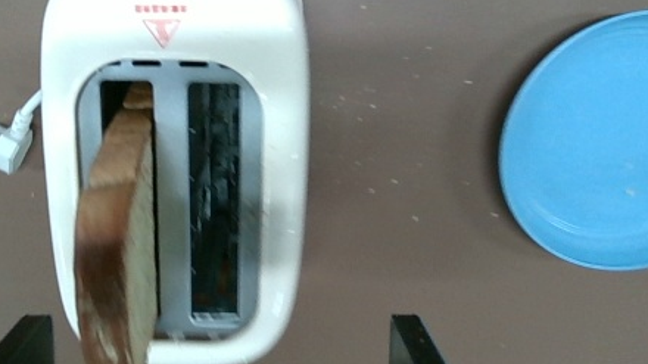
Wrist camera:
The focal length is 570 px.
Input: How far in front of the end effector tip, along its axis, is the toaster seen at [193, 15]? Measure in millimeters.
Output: About 100 millimeters
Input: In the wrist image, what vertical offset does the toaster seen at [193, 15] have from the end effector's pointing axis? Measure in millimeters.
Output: Up by 96 millimeters
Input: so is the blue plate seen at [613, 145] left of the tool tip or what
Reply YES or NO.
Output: NO
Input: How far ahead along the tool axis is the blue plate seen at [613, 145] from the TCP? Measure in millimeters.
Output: About 267 millimeters
